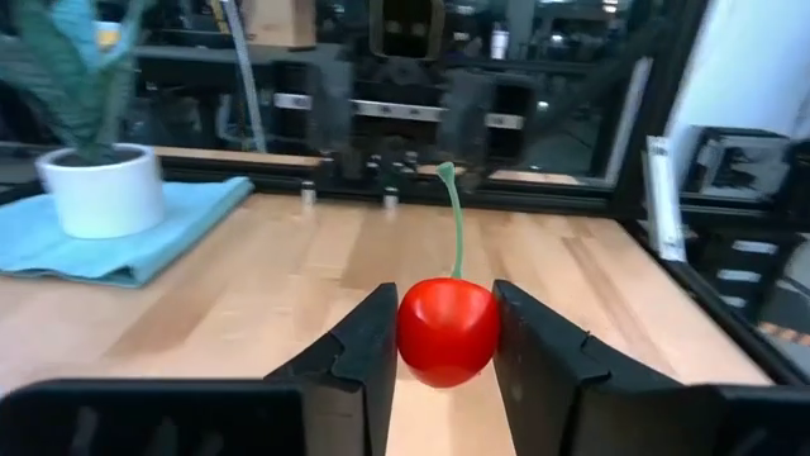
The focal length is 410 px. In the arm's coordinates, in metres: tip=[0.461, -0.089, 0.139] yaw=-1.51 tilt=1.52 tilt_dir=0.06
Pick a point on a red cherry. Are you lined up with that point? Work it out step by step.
Red cherry: pixel (446, 332)
Going straight down, the gripper lands: below the picture
Gap right in the picture ≈ -0.002 m
Gap up in the picture ≈ -0.018 m (measured parallel to the ground, though from here the point appears above the landing spot)
Picture right, in the arm's axes = (cos(yaw), sin(yaw)) = (cos(-1.51), sin(-1.51)) = (0.061, -0.998)
Picture up, in the arm's axes = (-sin(yaw), cos(yaw)) = (0.998, 0.061)
Move = gap right · picture right + gap up · picture up = -0.002 · (0.061, -0.998) + (-0.018) · (0.998, 0.061) = (-0.018, 0.001) m
New position = tip + move = (0.461, -0.089) + (-0.018, 0.001) = (0.443, -0.088) m
Length of the move = √((-0.018)² + 0.001²) = 0.018 m
Lined up (within 0.02 m)? 0.018 < 0.02, so yes
